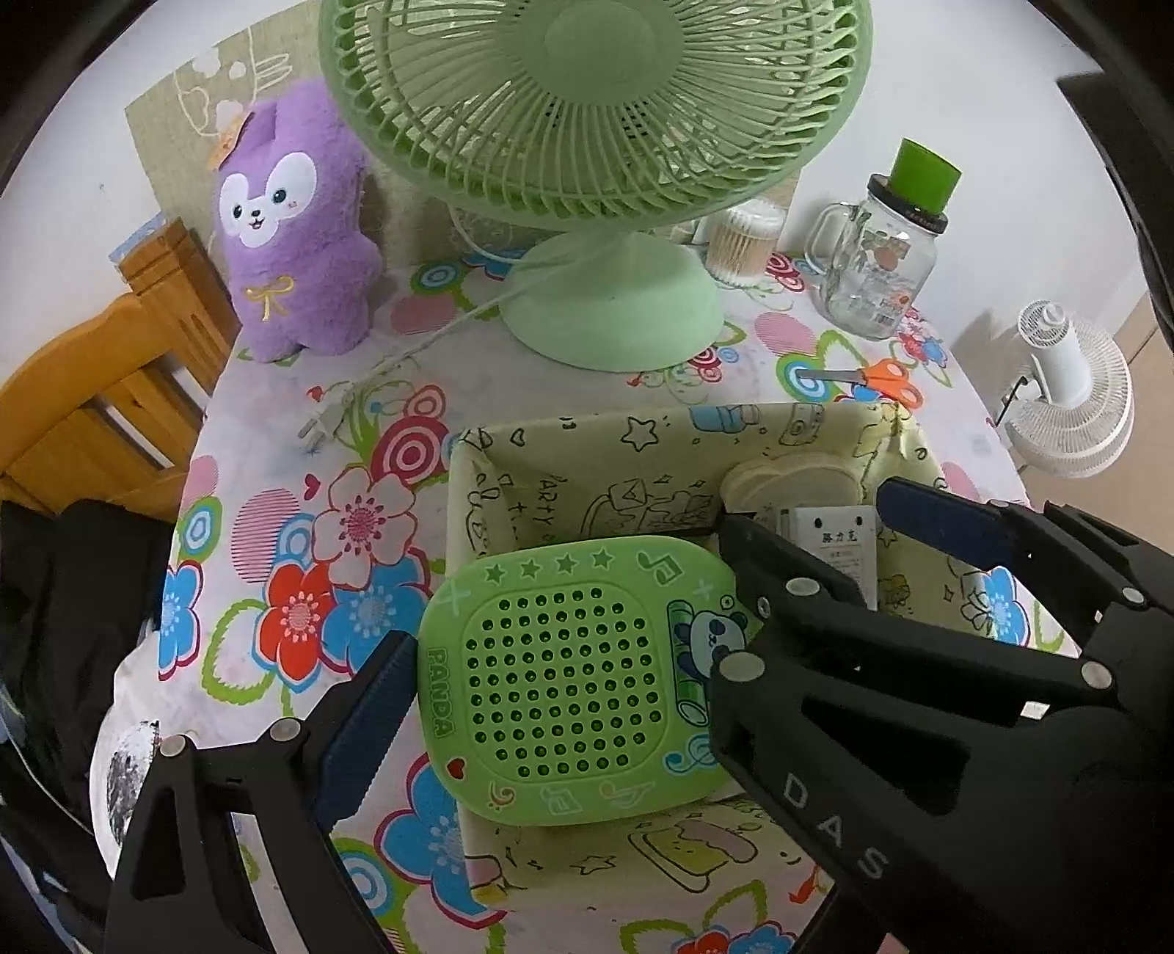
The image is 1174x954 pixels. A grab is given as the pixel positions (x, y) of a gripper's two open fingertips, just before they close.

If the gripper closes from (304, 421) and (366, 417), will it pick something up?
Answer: Yes

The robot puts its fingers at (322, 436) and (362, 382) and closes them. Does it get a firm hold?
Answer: No

